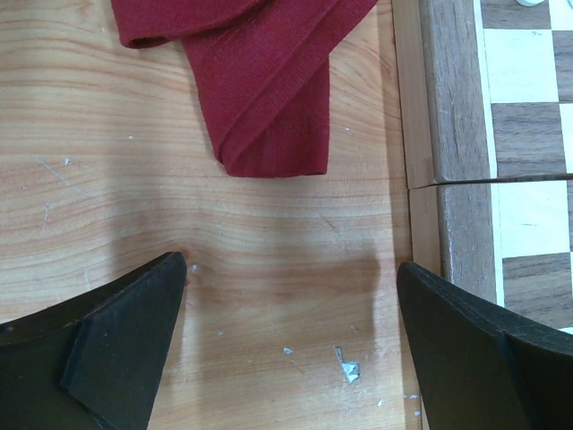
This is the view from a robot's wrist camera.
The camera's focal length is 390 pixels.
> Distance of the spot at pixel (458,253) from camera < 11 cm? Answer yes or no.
No.
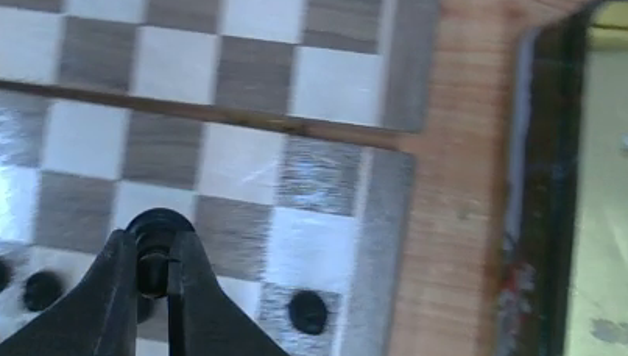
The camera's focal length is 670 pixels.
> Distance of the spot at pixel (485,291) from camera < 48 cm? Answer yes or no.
Yes.
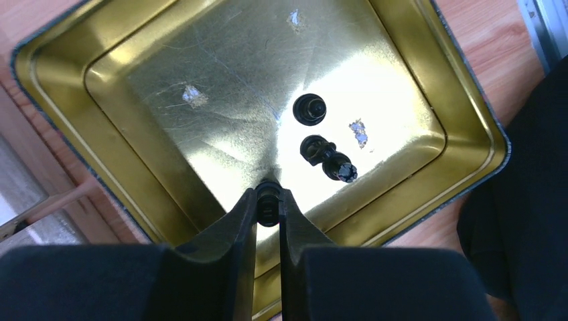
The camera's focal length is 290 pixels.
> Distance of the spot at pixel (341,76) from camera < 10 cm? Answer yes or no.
No.
